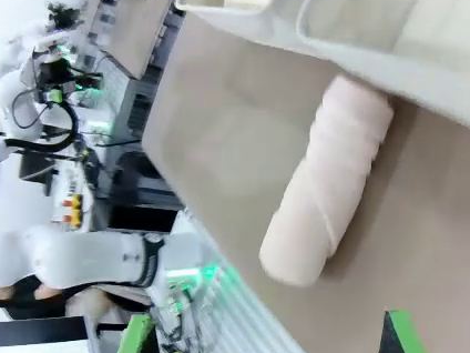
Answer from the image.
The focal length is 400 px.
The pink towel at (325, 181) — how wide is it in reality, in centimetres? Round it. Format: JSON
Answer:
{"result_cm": 7}
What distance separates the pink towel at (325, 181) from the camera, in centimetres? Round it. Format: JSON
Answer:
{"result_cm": 38}
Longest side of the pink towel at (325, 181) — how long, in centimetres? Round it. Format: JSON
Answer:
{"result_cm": 21}
